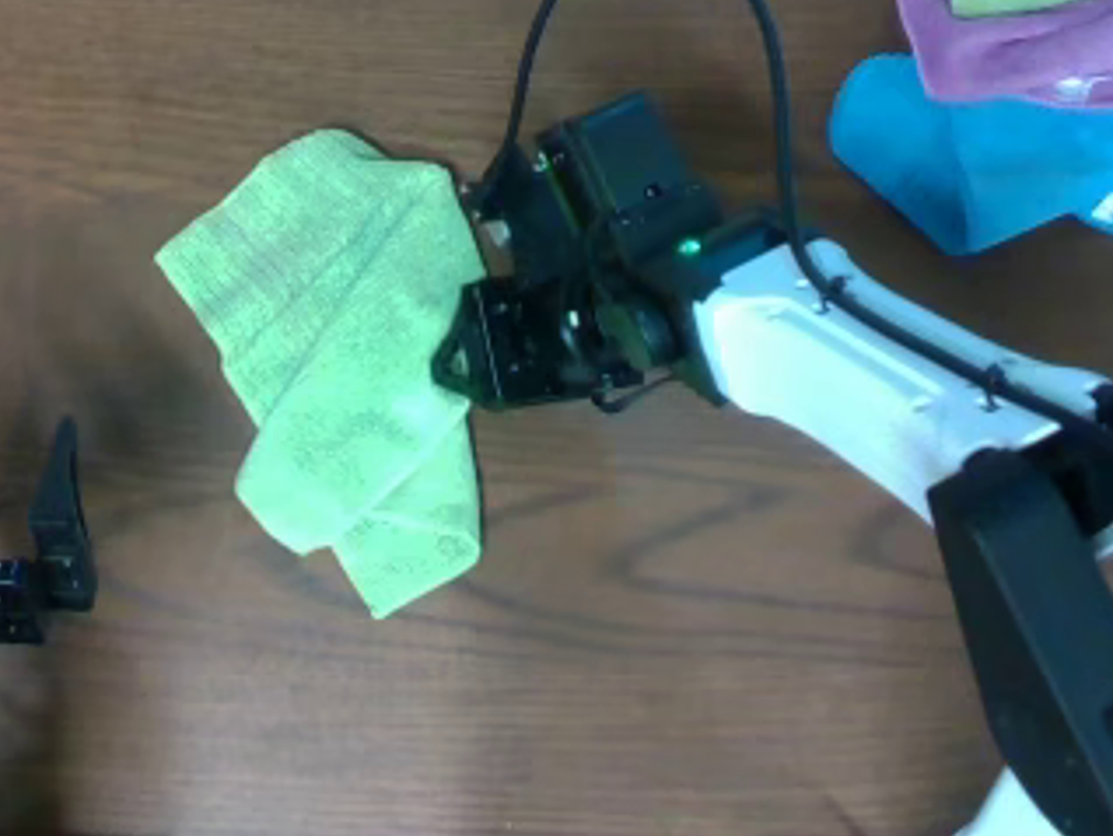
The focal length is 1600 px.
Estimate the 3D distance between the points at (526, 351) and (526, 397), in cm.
2.4
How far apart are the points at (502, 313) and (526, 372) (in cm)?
3.2
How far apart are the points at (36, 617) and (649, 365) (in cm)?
29.3
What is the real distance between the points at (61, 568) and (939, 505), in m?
0.401
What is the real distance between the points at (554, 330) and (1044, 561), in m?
0.353
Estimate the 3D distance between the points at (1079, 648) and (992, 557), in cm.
3.7
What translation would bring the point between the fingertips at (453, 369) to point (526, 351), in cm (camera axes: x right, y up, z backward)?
3.5, 1.3, 9.6
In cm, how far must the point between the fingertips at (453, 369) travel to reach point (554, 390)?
10.4
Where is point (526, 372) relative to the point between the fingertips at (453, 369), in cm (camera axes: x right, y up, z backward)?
3.5, 0.3, 9.9
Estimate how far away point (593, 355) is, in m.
0.779
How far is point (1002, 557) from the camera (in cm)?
45.9
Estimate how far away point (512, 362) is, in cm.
80.1
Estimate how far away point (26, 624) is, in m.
0.717
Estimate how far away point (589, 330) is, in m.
0.775
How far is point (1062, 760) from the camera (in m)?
0.476
